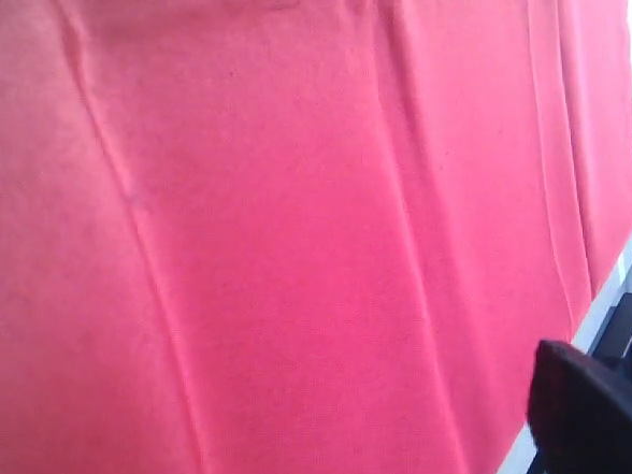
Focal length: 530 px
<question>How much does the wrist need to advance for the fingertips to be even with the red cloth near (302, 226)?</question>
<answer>approximately 66 millimeters</answer>
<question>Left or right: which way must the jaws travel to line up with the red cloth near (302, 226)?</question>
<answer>left</answer>
